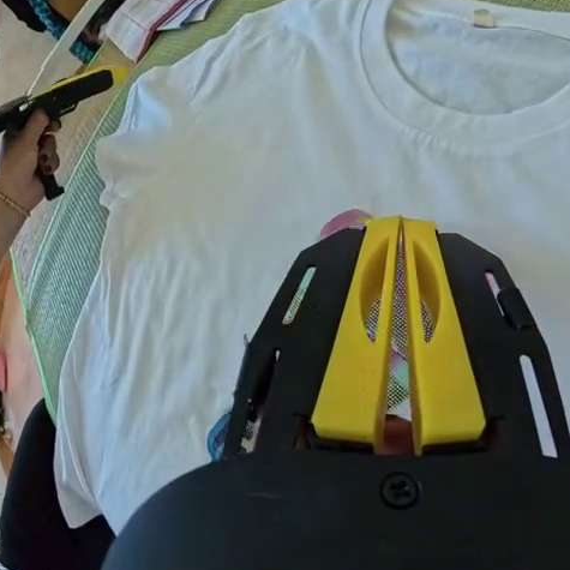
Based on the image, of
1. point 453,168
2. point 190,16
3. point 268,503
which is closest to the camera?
point 268,503

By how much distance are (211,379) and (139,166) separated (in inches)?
10.18

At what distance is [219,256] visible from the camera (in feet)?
0.93

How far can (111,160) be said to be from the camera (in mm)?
416

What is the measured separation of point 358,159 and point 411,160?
39 millimetres

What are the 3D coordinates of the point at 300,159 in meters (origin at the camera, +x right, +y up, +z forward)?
(0.009, 0.095, 0.249)

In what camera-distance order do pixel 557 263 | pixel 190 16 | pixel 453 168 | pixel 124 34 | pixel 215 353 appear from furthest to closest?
pixel 124 34, pixel 190 16, pixel 215 353, pixel 453 168, pixel 557 263

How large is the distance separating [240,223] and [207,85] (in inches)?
7.26

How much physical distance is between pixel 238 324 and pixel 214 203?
108 millimetres

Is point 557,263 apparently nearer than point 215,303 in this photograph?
Yes

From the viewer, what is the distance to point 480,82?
0.555 ft

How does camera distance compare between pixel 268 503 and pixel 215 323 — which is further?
pixel 215 323

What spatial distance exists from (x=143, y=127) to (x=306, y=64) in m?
0.25

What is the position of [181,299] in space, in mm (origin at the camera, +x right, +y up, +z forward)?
(-93, -14, 306)

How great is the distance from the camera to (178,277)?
312 millimetres

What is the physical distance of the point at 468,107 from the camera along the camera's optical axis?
6.86 inches

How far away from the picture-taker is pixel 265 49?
29.0cm

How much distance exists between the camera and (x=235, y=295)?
10.62 inches

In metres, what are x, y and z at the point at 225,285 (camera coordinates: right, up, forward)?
(-0.049, -0.001, 0.277)

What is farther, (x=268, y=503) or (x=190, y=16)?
(x=190, y=16)

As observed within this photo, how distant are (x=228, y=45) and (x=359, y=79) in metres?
0.20

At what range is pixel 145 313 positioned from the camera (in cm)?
33.5

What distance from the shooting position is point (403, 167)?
0.20 metres
